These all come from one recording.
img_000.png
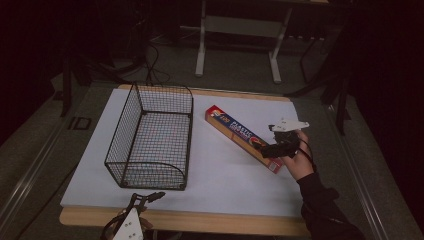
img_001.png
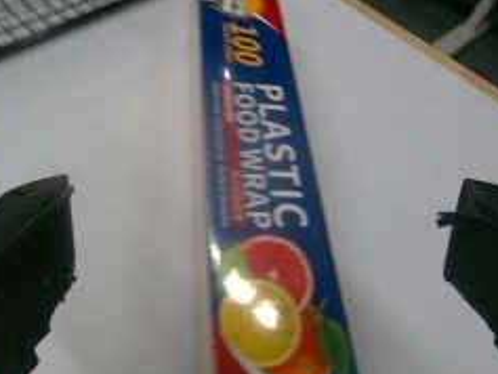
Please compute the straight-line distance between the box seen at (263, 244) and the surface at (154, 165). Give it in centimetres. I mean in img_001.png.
Best guess: 10.3 cm.

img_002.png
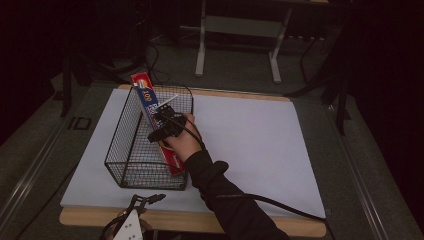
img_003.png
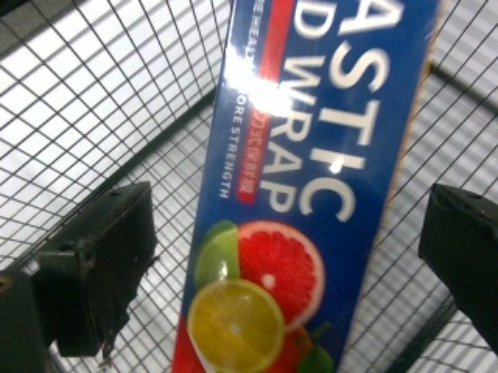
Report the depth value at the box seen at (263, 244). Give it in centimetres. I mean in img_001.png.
It's about 18.3 cm away.

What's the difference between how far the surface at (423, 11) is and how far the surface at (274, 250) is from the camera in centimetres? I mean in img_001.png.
It's 140.2 cm deeper.

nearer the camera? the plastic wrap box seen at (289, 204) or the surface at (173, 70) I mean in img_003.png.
The plastic wrap box seen at (289, 204) sits closer.

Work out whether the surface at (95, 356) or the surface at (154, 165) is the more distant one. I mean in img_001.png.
I'd go with the surface at (154, 165).

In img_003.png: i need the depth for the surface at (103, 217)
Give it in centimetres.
About 7.5 cm.

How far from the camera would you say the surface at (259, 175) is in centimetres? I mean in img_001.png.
I'd say 20.3 cm.

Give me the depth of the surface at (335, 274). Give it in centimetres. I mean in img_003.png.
9.2 cm from the camera.

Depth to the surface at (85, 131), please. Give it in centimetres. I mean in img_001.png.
The surface at (85, 131) sits about 26.2 cm away.

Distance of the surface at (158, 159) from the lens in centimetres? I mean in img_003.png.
Roughly 22.9 cm.

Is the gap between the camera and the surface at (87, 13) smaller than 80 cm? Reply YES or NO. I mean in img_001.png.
YES

